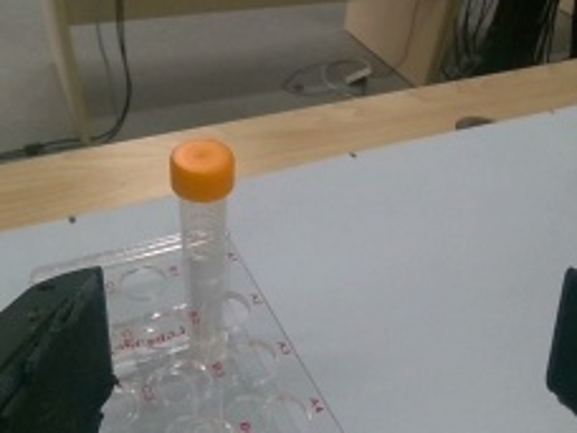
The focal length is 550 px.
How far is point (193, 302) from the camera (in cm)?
20.3
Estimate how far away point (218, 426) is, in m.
0.17
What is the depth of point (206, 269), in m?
0.20
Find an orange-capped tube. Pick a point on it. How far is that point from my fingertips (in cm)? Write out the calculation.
Where the fingertips would meet: pixel (319, 325), depth ≈ 11.4 cm
Orange-capped tube: pixel (201, 160), depth ≈ 17.6 cm
Forward = object depth - fingertip depth = 17.6 - 11.4 = 6.2 cm
Right of the fingertips ≈ -3.2 cm
Down from the fingertips ≈ -4.8 cm
Straight-line distance = √(forward² + right² + down²) = √(6.2² + (-3.2)² + (-4.8)²) = 8.5 cm
